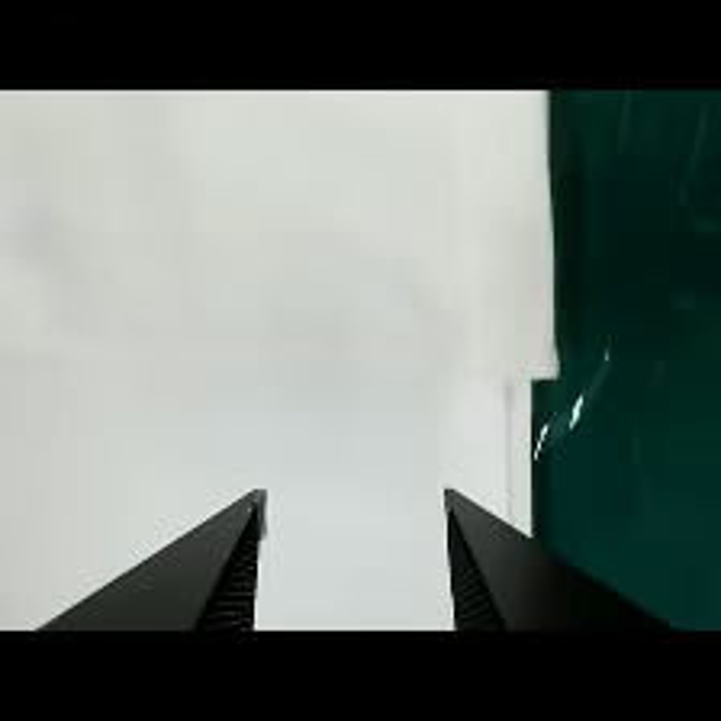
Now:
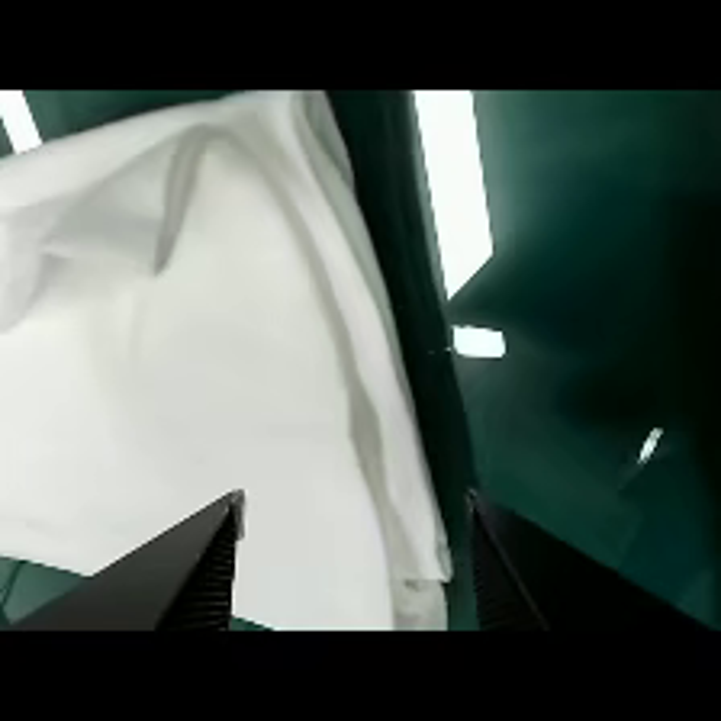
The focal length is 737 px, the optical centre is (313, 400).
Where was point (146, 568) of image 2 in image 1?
on the gripper
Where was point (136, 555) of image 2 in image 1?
on the gripper
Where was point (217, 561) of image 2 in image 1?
on the gripper
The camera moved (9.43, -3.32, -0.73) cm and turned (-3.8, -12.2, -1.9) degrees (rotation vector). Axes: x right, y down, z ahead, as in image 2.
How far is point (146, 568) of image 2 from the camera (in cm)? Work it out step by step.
In image 1: it moves with the camera, so can't triangulate
Depth by eye ~ 12.2 cm
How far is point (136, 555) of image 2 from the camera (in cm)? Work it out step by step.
In image 1: it moves with the camera, so can't triangulate
Depth by eye ~ 12.8 cm
